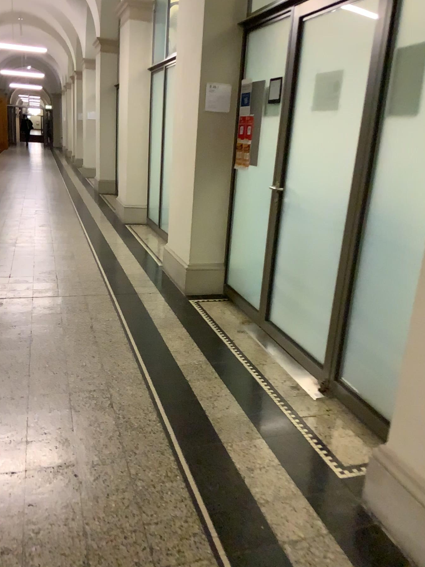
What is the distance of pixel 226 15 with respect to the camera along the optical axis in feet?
12.4

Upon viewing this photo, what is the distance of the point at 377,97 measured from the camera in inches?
95.4

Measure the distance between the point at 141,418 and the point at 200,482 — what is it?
0.52 meters

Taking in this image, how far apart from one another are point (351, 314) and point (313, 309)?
1.21 feet

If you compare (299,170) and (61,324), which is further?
(61,324)

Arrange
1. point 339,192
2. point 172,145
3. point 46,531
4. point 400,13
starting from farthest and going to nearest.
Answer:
point 172,145 > point 339,192 > point 400,13 > point 46,531

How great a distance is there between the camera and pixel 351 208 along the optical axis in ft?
8.33

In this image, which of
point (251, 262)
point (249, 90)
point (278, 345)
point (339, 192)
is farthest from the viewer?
point (251, 262)

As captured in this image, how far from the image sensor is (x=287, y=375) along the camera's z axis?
117 inches

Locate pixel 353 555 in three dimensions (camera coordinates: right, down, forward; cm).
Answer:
(48, 92, 171)

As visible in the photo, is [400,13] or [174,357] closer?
[400,13]

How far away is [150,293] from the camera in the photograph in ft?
14.0

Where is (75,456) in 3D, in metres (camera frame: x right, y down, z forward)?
(-0.58, 0.72, 2.10)

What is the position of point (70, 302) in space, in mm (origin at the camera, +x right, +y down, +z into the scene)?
(-1105, 152, 3882)

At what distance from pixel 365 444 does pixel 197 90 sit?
2.99 metres

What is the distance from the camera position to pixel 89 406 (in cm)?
247

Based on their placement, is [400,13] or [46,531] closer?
[46,531]

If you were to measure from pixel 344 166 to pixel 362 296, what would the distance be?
697 millimetres

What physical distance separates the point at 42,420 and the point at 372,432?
1566 millimetres

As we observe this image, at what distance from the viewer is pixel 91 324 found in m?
3.50

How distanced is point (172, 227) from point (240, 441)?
2.83 meters

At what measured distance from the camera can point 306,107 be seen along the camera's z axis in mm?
3117

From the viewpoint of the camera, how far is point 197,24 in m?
4.09
